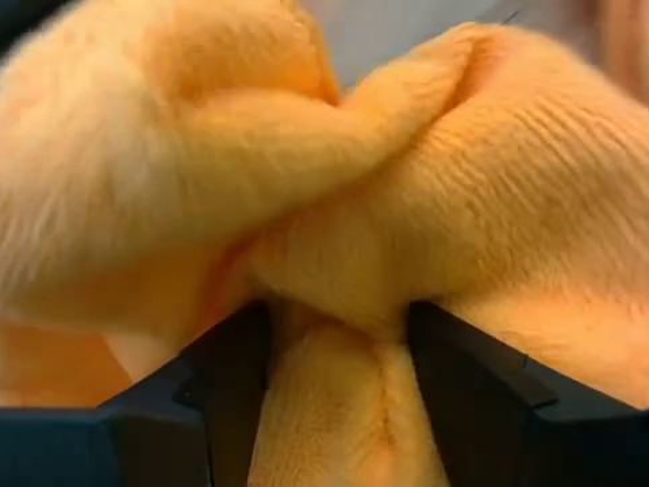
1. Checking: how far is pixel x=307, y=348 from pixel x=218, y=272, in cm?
3cm
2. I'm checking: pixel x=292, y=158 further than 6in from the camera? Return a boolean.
false
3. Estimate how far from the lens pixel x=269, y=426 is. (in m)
0.10m
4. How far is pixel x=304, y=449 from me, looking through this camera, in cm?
10cm
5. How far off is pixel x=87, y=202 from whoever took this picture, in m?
0.08m
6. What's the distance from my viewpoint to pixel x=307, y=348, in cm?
10cm
